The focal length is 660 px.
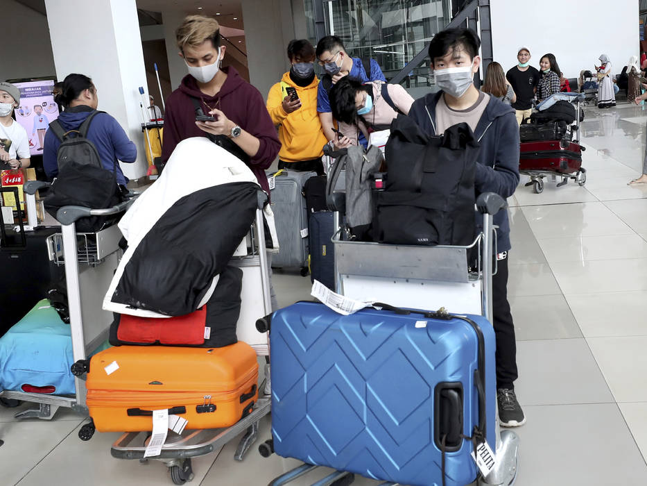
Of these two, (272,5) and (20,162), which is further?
(272,5)

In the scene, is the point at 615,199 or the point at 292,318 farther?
the point at 615,199

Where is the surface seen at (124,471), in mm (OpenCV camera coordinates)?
(-716, 820, 2397)

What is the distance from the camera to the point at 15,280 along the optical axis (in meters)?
3.06

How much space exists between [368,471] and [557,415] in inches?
40.5

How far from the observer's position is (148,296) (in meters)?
2.17

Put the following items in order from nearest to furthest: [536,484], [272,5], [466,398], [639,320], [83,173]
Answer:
1. [466,398]
2. [536,484]
3. [83,173]
4. [639,320]
5. [272,5]

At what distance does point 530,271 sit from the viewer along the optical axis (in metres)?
4.50

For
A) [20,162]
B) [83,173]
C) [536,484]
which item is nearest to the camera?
[536,484]

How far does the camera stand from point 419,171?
6.39ft

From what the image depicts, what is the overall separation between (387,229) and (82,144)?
1928mm

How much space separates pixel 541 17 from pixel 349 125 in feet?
72.2

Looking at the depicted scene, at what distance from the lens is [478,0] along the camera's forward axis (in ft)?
33.2

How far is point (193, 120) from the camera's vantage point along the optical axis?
8.89 ft

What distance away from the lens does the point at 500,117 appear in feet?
7.31

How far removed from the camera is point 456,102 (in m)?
2.32

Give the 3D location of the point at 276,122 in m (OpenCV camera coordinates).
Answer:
(-0.33, -0.85, 4.71)

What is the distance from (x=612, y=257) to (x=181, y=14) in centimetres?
1733

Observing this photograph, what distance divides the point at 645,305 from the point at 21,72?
778 inches

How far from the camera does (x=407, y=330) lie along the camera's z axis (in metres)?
1.76

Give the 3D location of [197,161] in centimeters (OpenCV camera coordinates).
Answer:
(-44, -28, 232)

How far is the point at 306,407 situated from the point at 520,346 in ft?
5.45

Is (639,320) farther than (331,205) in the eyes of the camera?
Yes
